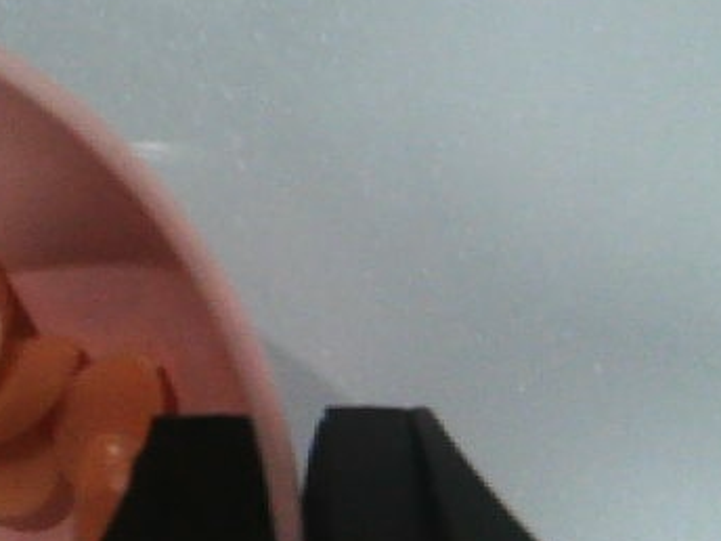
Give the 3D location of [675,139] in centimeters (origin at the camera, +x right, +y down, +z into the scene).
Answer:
(5.1, -2.1, 17.1)

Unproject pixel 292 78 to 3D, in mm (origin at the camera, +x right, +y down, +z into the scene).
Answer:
(-12, -34, 178)

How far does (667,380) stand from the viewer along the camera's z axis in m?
0.169

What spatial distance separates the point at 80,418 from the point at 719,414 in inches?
3.90

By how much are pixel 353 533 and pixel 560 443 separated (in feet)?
0.263

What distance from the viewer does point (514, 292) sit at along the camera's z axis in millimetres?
173

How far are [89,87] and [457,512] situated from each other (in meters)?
0.119

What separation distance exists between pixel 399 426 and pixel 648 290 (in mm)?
72

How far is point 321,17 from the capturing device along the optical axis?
178mm

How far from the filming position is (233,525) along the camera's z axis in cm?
9.5

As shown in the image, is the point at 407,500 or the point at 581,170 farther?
the point at 581,170

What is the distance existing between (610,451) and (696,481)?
0.043ft

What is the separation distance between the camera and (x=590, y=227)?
0.172m

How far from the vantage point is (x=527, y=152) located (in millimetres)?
173

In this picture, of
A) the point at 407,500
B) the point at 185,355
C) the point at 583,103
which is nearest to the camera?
the point at 407,500

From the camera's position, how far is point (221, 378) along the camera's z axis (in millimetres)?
151

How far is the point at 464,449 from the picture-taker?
17.2cm

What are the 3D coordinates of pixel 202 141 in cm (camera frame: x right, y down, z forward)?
(-2.8, -2.3, 17.9)

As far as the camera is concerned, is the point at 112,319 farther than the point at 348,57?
No

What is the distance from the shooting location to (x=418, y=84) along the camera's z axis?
175mm

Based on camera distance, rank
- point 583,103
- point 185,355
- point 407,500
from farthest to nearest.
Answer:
point 583,103, point 185,355, point 407,500

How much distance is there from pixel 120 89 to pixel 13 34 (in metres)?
0.024
